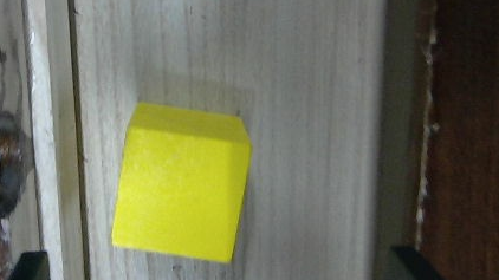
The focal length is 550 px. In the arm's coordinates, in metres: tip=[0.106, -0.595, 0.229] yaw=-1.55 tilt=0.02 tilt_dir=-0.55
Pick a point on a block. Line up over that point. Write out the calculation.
Block: pixel (185, 168)
Spot straight below the gripper: (202, 200)
Error right in the image ≈ -0.007 m
Error up in the image ≈ 0.013 m
Image right, in the arm's axes = (cos(yaw), sin(yaw)) = (cos(-1.55), sin(-1.55)) = (0.021, -1.000)
Image up, in the arm's axes = (-sin(yaw), cos(yaw)) = (1.000, 0.021)
Move = error right × image right + error up × image up = -0.007 × (0.021, -1.000) + 0.013 × (1.000, 0.021) = (0.013, 0.007) m
New position = tip + move = (0.106, -0.595) + (0.013, 0.007) = (0.119, -0.588) m
Distance to move = √(0.013² + 0.007²) = 0.015 m
Lined up already (within 0.02 m)? 0.015 < 0.02, so yes
